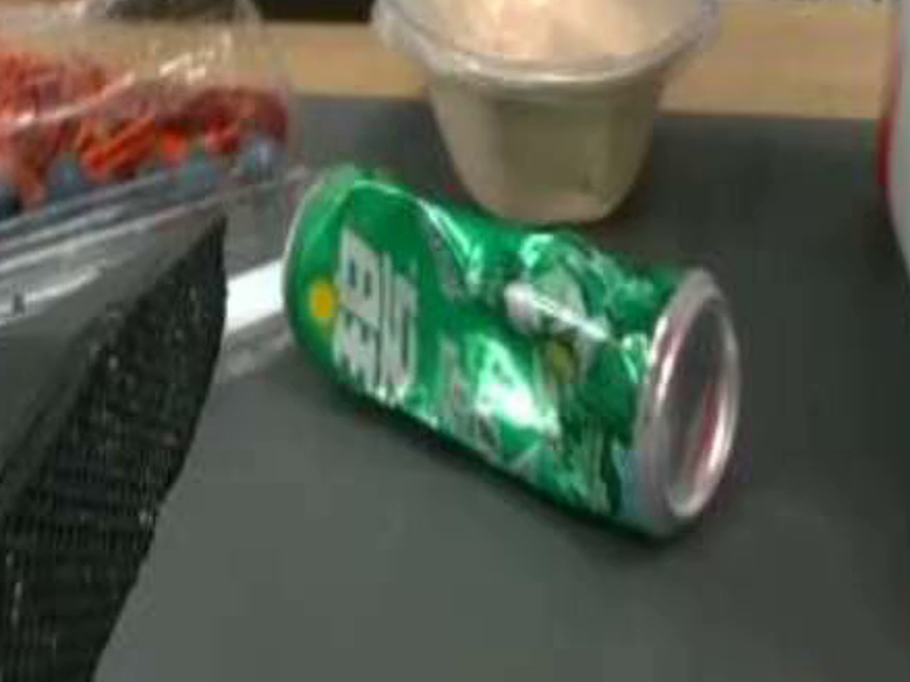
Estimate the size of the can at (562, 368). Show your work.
Physical size ≈ 16.1 cm
Edge pixels: (285, 285), (736, 420)
Size in the image = √((736 − 285)² + (420 − 285)²) = 471 px
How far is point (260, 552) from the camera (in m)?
0.30
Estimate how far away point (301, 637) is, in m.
0.27
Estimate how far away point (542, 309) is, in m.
0.30
